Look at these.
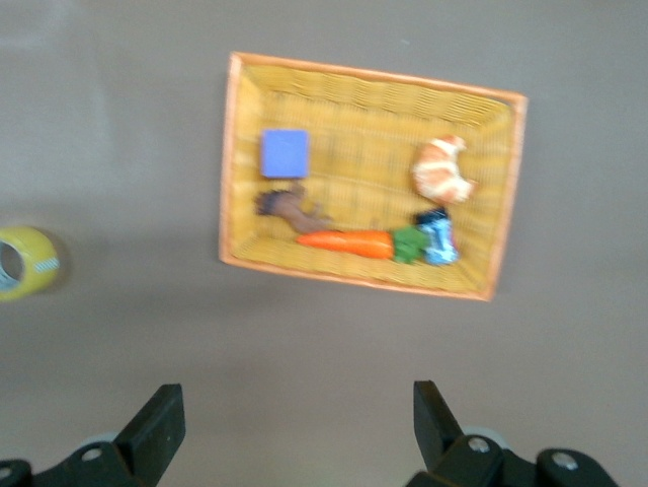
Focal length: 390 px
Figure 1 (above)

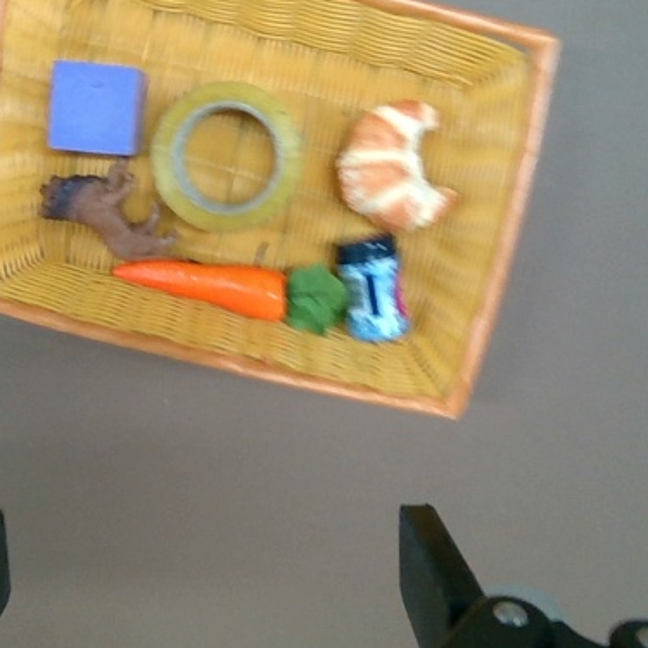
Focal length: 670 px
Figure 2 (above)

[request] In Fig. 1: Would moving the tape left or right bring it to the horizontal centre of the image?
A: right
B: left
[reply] A
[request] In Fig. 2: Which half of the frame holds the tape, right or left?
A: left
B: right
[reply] A
